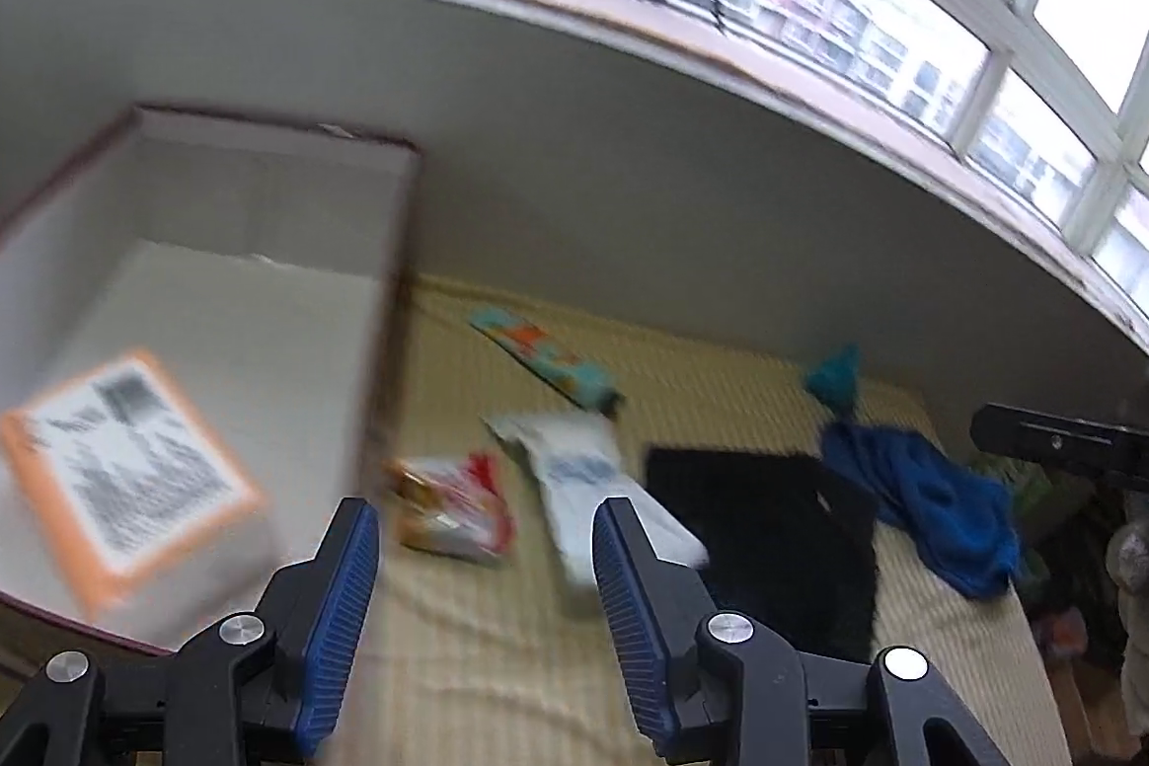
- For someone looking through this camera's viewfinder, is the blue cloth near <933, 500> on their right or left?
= right
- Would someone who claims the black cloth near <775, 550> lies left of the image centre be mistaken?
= yes
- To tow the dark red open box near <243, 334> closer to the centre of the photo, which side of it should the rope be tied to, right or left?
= right
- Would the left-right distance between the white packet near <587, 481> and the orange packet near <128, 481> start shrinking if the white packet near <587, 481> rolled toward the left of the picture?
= yes
